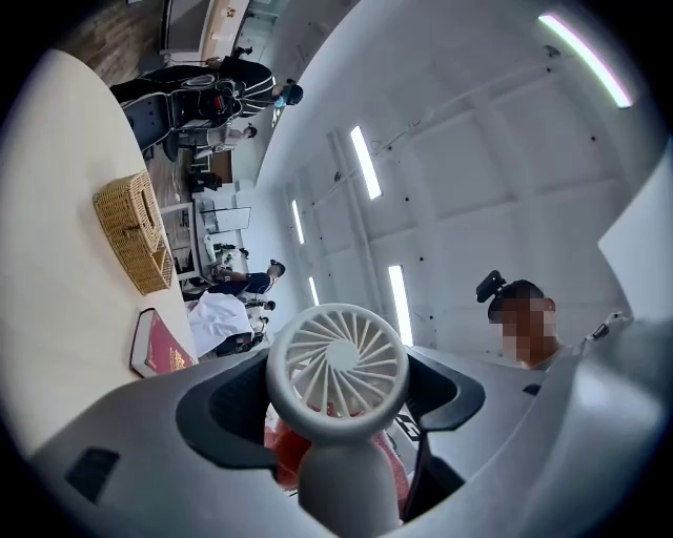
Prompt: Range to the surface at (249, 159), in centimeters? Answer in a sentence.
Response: Along the camera's viewing axis, the surface at (249, 159) is 407.2 cm out.

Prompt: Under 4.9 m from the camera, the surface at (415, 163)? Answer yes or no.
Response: Yes.

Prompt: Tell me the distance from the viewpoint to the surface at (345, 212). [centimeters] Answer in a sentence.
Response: The camera is separated from the surface at (345, 212) by 361.0 cm.

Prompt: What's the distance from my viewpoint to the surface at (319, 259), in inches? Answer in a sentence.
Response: The depth of the surface at (319, 259) is 187.5 in.

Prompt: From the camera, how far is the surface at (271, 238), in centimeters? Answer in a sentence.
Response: From where the picture was taken, the surface at (271, 238) is about 484.3 cm away.

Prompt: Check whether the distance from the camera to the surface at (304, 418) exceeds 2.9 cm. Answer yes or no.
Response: Yes.

